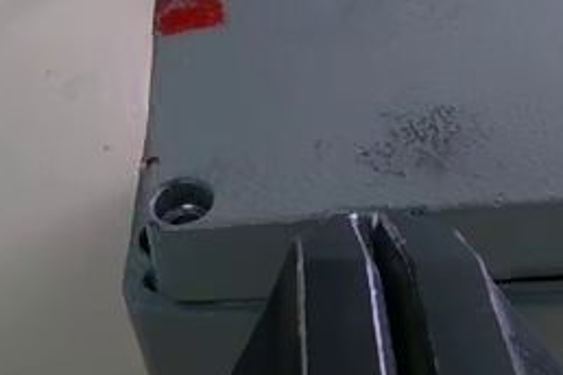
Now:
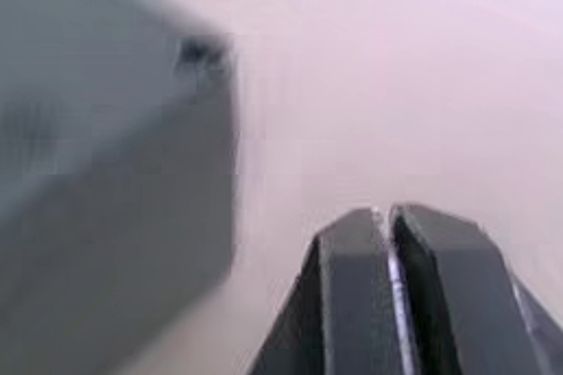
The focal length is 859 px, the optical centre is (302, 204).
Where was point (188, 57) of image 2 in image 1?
moved
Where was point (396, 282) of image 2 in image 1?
on the gripper
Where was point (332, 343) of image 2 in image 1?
on the gripper
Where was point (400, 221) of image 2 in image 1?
on the gripper
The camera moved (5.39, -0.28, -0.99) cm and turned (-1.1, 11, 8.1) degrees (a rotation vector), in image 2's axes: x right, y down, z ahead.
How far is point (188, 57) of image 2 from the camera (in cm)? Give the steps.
Same point in image 1: it moved, so can't triangulate
Estimated depth ≈ 13.2 cm
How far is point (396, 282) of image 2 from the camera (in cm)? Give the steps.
Same point in image 1: it moves with the camera, so can't triangulate
Estimated depth ≈ 7.8 cm
